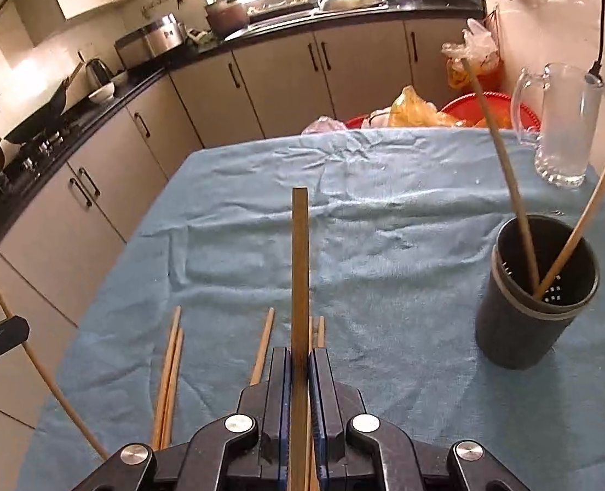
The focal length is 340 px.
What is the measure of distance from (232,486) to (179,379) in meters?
0.261

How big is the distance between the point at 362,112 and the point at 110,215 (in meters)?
1.141

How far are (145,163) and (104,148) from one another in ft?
0.810

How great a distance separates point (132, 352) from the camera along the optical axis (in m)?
0.325

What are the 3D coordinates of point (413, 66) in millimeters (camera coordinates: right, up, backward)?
(459, 748, -1203)

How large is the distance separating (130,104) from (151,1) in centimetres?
102.7

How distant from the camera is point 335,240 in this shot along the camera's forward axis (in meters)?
0.371

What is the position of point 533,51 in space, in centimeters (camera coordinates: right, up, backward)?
(63.8, 55.1, -65.0)

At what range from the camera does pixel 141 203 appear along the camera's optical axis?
1285mm

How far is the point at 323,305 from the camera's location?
0.314 metres

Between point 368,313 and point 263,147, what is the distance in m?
0.374

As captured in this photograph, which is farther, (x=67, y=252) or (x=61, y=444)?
(x=67, y=252)

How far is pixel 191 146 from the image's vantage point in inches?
63.90

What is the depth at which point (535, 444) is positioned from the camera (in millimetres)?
176

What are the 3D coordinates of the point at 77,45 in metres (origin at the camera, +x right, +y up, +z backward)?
(-1.250, 1.169, -1.334)

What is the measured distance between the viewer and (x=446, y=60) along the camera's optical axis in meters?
1.137

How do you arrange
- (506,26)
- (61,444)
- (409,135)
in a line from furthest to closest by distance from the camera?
(506,26)
(409,135)
(61,444)

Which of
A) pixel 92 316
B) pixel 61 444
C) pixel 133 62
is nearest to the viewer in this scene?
pixel 61 444

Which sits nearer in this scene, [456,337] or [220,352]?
[456,337]

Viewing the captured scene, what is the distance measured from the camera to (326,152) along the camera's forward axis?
504 mm

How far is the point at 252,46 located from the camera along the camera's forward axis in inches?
49.90

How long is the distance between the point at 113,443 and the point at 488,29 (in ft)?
5.023

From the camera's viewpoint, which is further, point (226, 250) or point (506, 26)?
point (506, 26)
